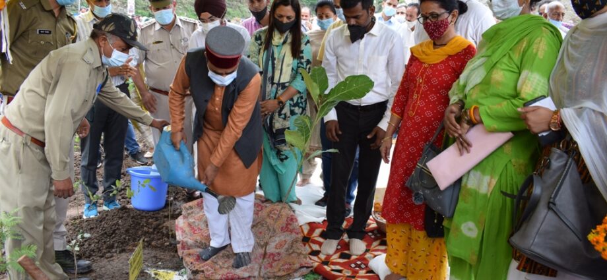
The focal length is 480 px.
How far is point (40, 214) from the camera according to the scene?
252cm

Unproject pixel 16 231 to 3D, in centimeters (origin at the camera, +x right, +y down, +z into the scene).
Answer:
(-131, 42, 217)

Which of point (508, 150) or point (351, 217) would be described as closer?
point (508, 150)

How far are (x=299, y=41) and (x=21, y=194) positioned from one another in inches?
78.2

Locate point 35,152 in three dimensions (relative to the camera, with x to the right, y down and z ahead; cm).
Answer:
(-138, 6, 246)

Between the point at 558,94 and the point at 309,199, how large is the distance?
2659mm

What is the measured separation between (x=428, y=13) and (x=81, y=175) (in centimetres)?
309

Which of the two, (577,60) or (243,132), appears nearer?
(577,60)

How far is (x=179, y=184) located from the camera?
109 inches

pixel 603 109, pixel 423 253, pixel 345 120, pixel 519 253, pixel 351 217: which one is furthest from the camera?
pixel 351 217

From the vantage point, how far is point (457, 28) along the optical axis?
129 inches

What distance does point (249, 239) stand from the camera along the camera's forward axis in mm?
3119

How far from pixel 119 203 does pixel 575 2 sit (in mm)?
3569

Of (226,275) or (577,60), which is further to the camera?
(226,275)

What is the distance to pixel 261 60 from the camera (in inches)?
138

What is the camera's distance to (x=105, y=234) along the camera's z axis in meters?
3.44

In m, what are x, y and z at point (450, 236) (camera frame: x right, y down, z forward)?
(0.71, 0.46, 2.30)

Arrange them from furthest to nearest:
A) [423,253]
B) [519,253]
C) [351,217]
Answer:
[351,217], [423,253], [519,253]

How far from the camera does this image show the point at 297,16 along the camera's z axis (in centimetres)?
340

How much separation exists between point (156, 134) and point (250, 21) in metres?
1.43

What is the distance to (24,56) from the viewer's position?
324cm

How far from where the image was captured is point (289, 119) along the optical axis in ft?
11.8

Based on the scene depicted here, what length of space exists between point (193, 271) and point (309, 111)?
1.63 meters
